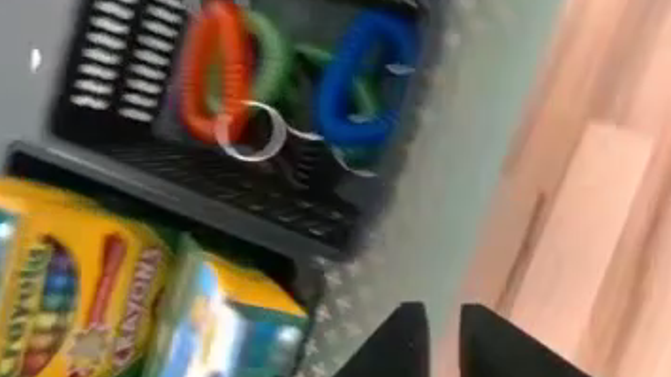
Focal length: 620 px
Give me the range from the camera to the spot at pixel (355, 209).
258 mm
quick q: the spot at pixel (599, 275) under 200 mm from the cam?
No
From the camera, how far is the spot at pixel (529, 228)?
377 mm
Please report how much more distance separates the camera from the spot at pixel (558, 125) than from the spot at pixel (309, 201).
116 mm
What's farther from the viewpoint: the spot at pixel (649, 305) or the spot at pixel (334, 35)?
The spot at pixel (649, 305)
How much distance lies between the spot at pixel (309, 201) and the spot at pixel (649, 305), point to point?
222 mm
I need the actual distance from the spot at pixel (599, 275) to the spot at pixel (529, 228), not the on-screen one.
51 mm
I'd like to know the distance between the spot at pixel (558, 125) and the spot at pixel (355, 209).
182 mm
